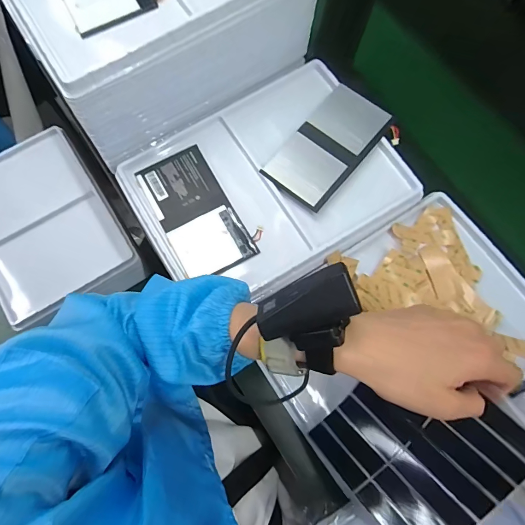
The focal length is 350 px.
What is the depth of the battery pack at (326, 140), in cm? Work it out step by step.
Edges: (367, 99), (285, 192)
True size ≈ 16.1 cm
Apparent size = √((367 - 285)² + (192 - 99)²) = 124 px
Distance from the camera = focal length · true size / apparent size = 350 · 16.1 / 124 = 45.4 cm
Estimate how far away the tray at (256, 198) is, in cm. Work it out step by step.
Edges: (166, 268), (388, 141)
True size ≈ 33.3 cm
Apparent size = √((388 - 166)² + (268 - 141)²) = 256 px
Distance from the camera = focal length · true size / apparent size = 350 · 33.3 / 256 = 45.5 cm
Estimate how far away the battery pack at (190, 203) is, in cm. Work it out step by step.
Edges: (167, 157), (227, 270)
True size ≈ 16.4 cm
Apparent size = √((227 - 167)² + (270 - 157)²) = 128 px
Distance from the camera = focal length · true size / apparent size = 350 · 16.4 / 128 = 44.8 cm
